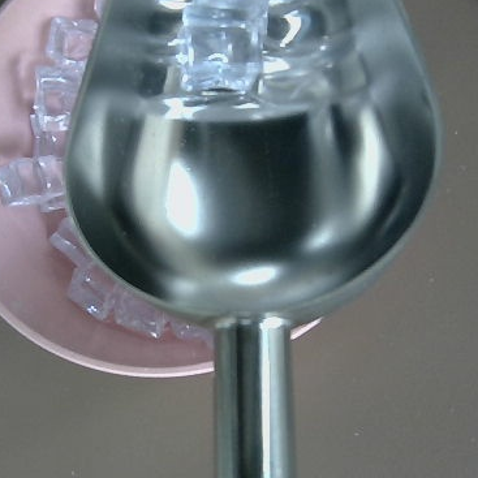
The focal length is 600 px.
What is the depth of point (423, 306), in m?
0.291
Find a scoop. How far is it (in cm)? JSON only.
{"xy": [246, 210], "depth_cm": 12.0}
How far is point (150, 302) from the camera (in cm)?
11.7
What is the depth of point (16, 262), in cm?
26.1
